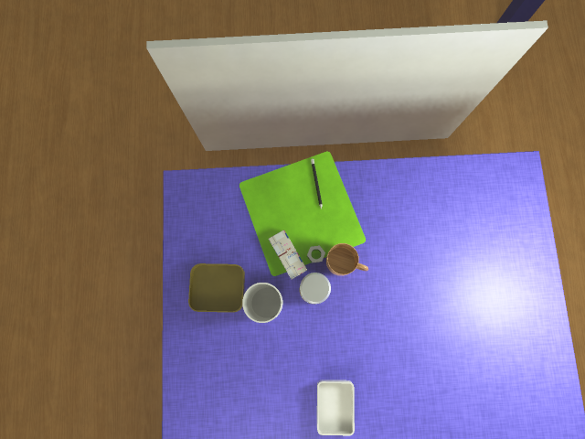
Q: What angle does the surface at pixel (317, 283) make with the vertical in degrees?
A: 90 degrees
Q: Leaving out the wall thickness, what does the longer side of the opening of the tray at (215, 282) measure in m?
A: 0.123 m
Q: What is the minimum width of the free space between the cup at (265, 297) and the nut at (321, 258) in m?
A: 0.106 m
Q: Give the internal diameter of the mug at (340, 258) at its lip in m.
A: 0.070 m
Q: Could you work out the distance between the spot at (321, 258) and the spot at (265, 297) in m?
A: 0.163 m
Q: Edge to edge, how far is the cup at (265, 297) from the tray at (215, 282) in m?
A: 0.015 m
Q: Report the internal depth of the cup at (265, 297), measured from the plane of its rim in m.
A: 0.130 m
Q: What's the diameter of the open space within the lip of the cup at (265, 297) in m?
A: 0.077 m
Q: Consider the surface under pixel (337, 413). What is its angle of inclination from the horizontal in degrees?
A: 0 degrees
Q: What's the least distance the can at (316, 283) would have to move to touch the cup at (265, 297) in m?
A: 0.041 m
